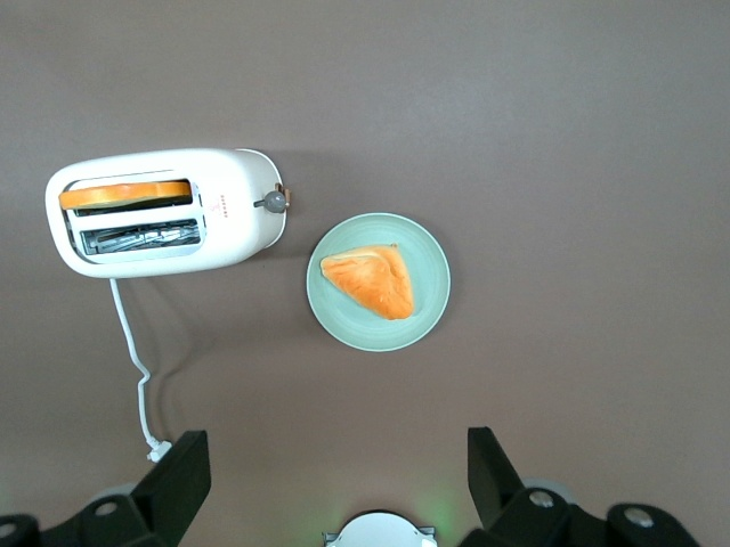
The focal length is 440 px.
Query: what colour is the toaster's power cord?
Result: white
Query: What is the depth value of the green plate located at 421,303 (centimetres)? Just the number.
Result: 63.3
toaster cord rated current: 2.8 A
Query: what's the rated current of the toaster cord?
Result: 2.8 A
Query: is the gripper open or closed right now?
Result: open
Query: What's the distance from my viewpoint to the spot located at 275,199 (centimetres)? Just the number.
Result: 48.5
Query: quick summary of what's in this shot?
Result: A top-down view of a toaster with a slice of bread in one slot, next to a pastry or folded piece of bread on a round plate, with black gripper fingers at the bottom edge.
